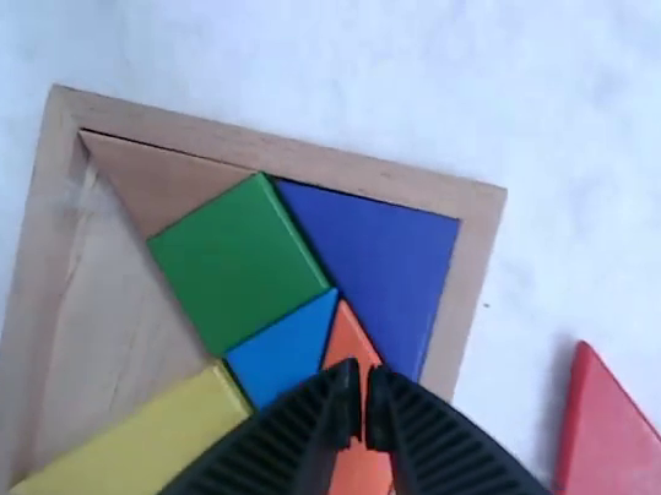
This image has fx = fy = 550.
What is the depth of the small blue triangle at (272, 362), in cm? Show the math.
Physical size: about 2.8 cm
Endpoints: (240, 383), (332, 324)
Apparent size = sqrt((332 - 240)^2 + (383 - 324)^2) = 109 px
Depth = focal length * physical size / apparent size = 550 * 2.8 / 109 = 14.1 cm
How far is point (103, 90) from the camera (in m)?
0.150
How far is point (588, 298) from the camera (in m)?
0.148
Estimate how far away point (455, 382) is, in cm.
14.2
